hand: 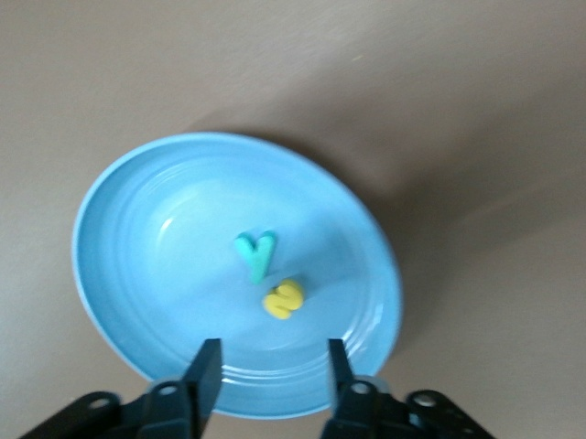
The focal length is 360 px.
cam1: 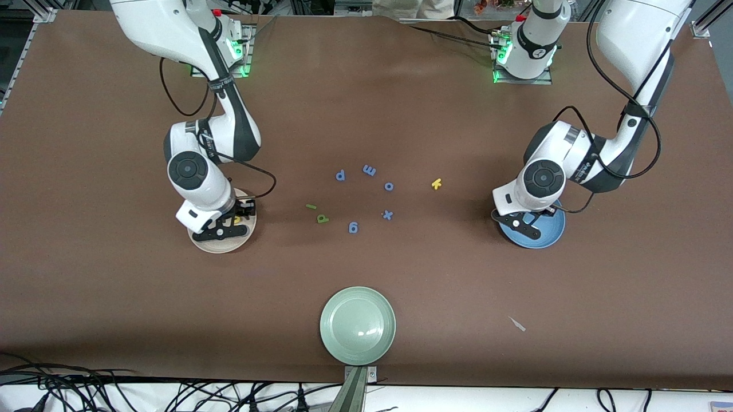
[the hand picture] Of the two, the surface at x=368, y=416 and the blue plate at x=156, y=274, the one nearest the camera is the surface at x=368, y=416.
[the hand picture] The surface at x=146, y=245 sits 0.22 m from the camera.
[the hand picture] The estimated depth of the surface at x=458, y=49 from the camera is 0.16 m.
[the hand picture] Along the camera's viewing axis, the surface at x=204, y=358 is 0.14 m out.
